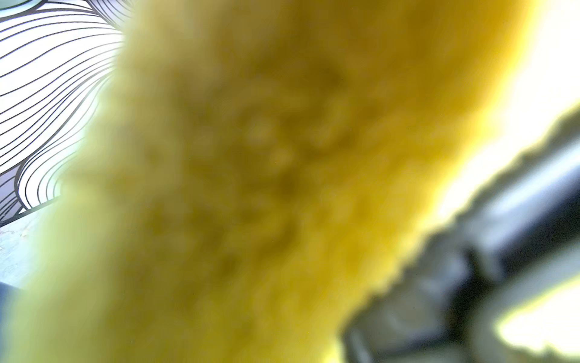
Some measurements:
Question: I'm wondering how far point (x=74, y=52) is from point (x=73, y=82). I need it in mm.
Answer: Approximately 44 mm.

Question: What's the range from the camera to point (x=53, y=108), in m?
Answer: Around 0.33 m.

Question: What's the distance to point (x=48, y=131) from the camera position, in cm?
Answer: Close to 34 cm.

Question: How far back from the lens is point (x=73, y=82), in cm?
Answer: Point (x=73, y=82) sits about 33 cm away.

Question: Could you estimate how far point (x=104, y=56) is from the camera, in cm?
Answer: Estimated at 34 cm.

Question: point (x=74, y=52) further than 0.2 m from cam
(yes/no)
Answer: yes

